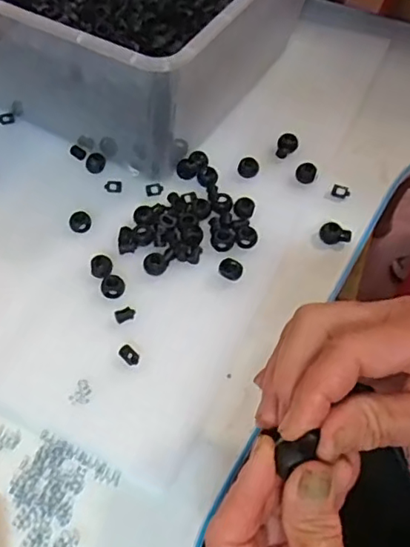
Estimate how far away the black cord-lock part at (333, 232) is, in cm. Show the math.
Edge pixels: (318, 233), (351, 233)
Physical size ≈ 2.7 cm
Apparent size = 351 - 318 = 33 px
Focal length ≈ 550 px
Distance from the camera = focal length · physical size / apparent size = 550 · 2.7 / 33 = 45.0 cm
